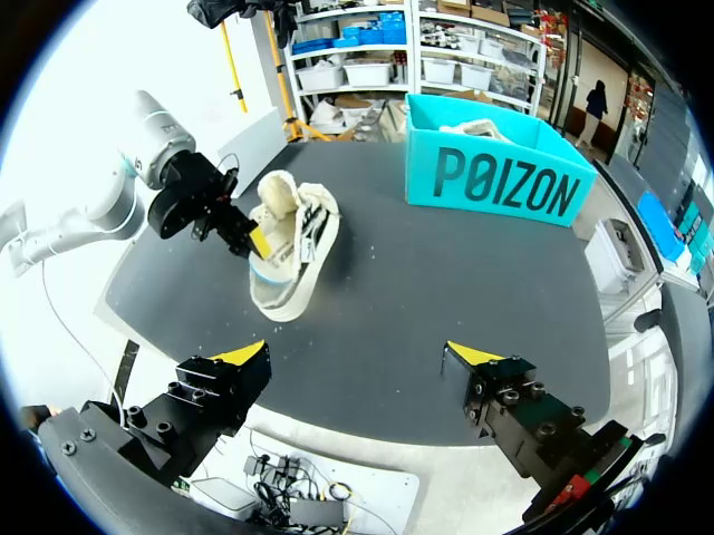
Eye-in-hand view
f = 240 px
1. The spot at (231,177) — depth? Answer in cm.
23.9 cm.
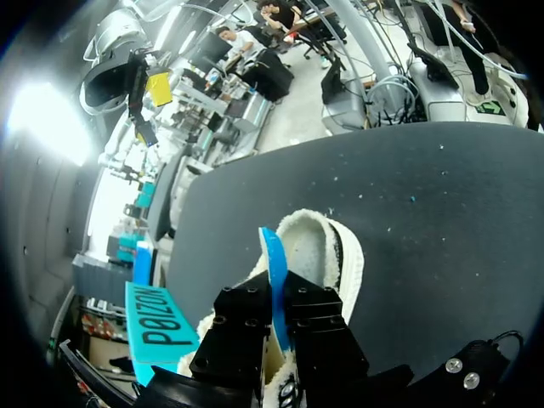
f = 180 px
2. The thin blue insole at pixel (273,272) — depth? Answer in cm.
9.3 cm.
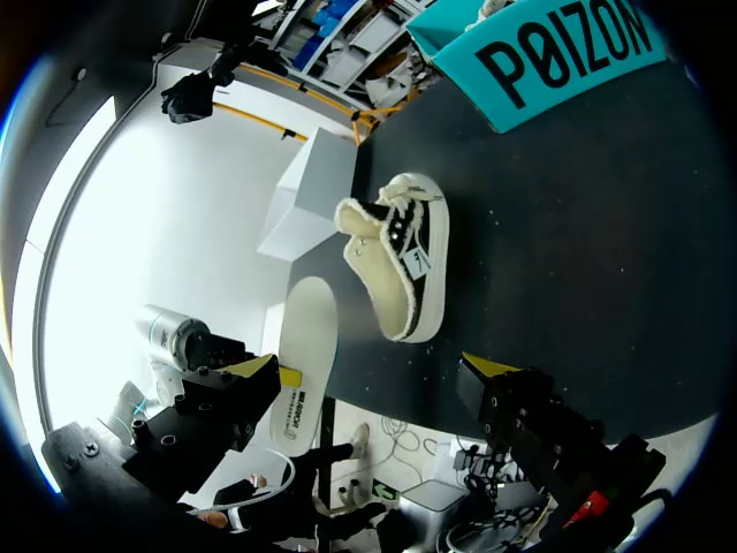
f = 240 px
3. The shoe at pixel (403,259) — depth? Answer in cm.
28.1 cm.
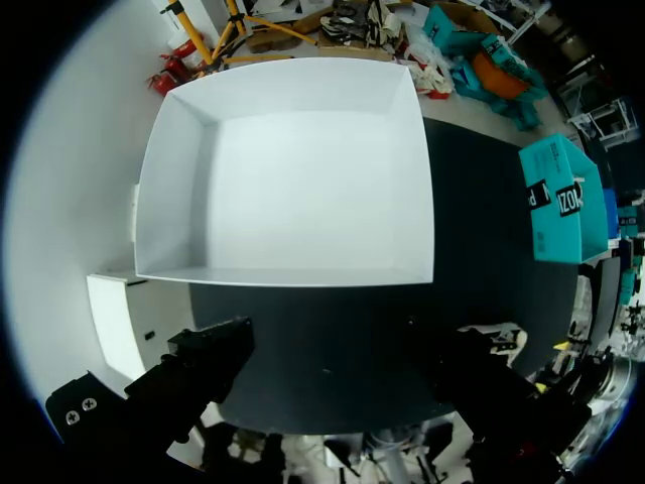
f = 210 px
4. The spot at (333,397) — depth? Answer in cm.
34.7 cm.
